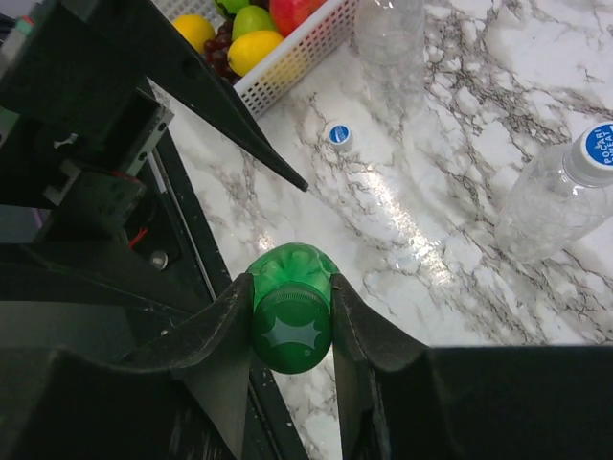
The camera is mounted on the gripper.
Distance of the point at (595, 145) from the lens? Reply in plain English. It's roughly 20.4 cm from the lens.
Distance of the point at (306, 290) from the lens? Reply in plain English. It's roughly 13.5 cm from the lens.
Distance of the point at (436, 232) from the lens? Reply in plain English. It's roughly 42.5 cm from the lens.
Distance of the point at (159, 43) from the lens? Reply in plain English. It's roughly 14.1 cm from the lens.
